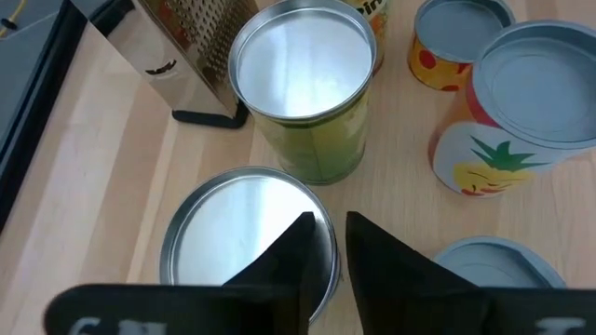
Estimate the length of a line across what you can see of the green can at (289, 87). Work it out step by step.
Real size ≈ 6.3 cm
Edge pixels: (231, 80), (367, 97)
Size in pixels = √((367 − 231)² + (97 − 80)²) = 137 px
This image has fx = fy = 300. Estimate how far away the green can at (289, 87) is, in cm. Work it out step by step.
Distance = focal length × real size / size in pixels = 300 × 6.3 / 137 = 13.8 cm
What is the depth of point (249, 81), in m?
0.14
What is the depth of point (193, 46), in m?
0.22
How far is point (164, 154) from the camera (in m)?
0.30
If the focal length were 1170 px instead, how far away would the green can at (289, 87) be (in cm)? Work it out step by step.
Distance = focal length × real size / size in pixels = 1170 × 6.3 / 137 = 53.8 cm
